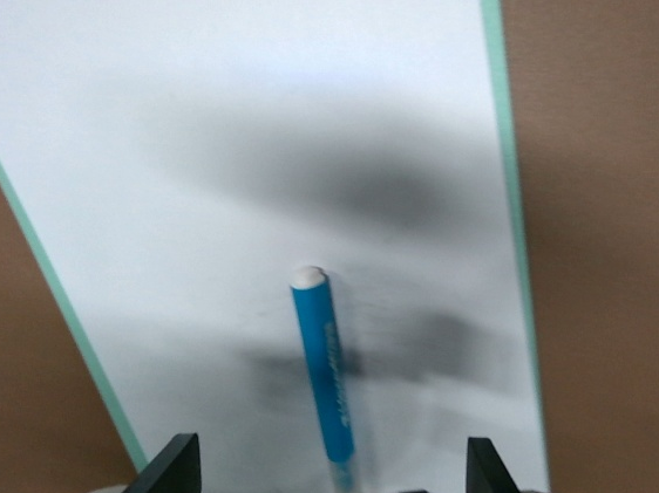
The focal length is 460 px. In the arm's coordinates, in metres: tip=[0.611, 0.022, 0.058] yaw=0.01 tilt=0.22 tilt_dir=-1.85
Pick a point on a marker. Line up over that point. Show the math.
Marker: at (324, 375)
Going straight down, the gripper lands at: (351, 365)
Gap right in the picture ≈ -0.011 m
Gap up in the picture ≈ 0.002 m
Picture right, in the arm's axes = (cos(yaw), sin(yaw)) = (cos(0.01), sin(0.01)) = (1.000, 0.010)
Picture up, in the arm's axes = (-sin(yaw), cos(yaw)) = (-0.010, 1.000)
Move = gap right * picture right + gap up * picture up = -0.011 * (1.000, 0.010) + 0.002 * (-0.010, 1.000) = (-0.011, 0.002) m
New position = tip + move = (0.611, 0.022) + (-0.011, 0.002) = (0.600, 0.024) m
Length of the move = sqrt((-0.011)^2 + 0.002^2) = 0.011 m
Lined up before the move (within 0.02 m)? 0.011 < 0.02, so yes
